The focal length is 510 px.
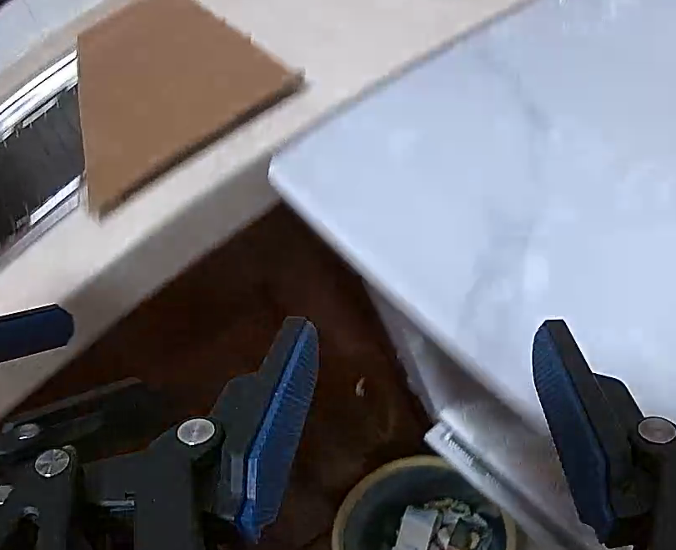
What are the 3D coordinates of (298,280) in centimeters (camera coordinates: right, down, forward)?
(-2.9, 0.4, 38.1)

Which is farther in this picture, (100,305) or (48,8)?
(48,8)

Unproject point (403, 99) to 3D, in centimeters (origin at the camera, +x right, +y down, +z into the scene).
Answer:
(3.7, -10.2, 28.6)

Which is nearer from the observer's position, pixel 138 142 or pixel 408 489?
pixel 138 142

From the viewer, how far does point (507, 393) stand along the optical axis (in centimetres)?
16.7

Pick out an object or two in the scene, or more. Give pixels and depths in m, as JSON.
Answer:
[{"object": "worktop", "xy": [386, 27], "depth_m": 0.346}, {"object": "flat brown cardboard sheet", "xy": [173, 90], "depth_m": 0.364}]

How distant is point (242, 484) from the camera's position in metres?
0.076

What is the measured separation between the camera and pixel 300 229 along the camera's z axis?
34.7cm

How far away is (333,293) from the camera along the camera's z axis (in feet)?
1.349

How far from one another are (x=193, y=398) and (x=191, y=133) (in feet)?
0.674

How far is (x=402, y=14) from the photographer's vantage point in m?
0.356

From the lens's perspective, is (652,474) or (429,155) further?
(429,155)

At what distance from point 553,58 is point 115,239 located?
28.2cm

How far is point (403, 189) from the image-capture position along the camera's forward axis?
241 mm

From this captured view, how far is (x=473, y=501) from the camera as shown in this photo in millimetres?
690

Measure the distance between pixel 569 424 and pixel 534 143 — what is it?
181 mm

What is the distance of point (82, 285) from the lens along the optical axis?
267 millimetres

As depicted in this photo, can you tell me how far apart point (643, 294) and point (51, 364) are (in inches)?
12.35
